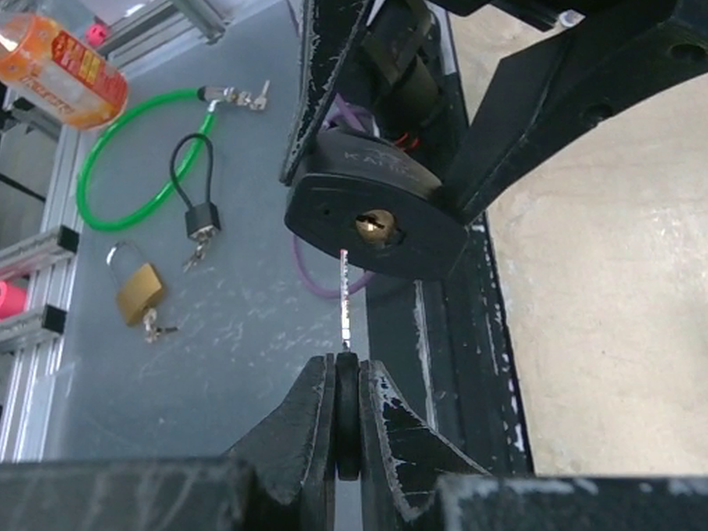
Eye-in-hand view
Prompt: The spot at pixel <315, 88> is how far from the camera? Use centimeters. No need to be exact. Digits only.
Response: 18

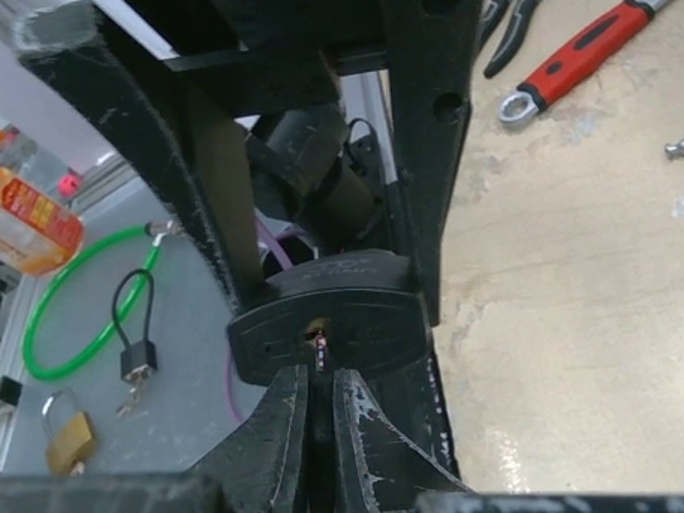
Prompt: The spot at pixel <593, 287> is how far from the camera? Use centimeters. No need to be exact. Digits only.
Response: 40

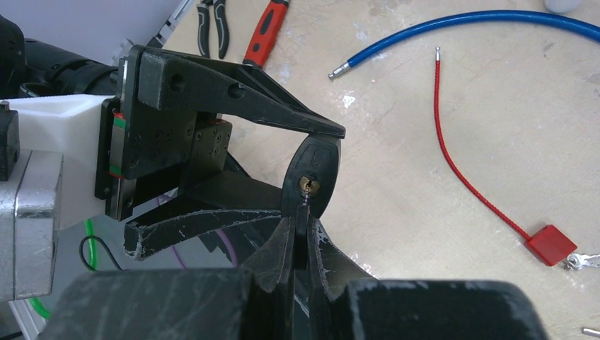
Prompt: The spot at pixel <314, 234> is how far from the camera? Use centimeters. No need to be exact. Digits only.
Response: 12

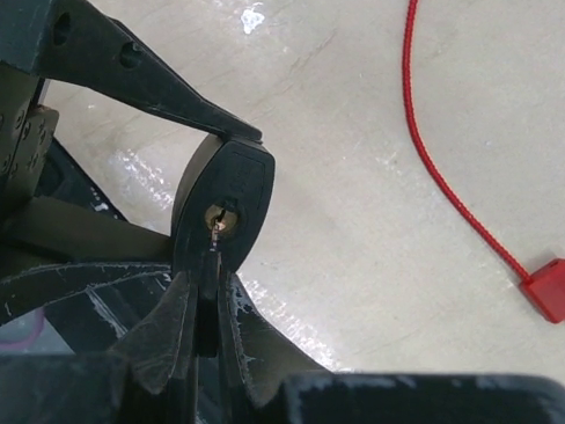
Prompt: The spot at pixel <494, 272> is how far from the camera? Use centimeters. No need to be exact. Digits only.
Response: 38

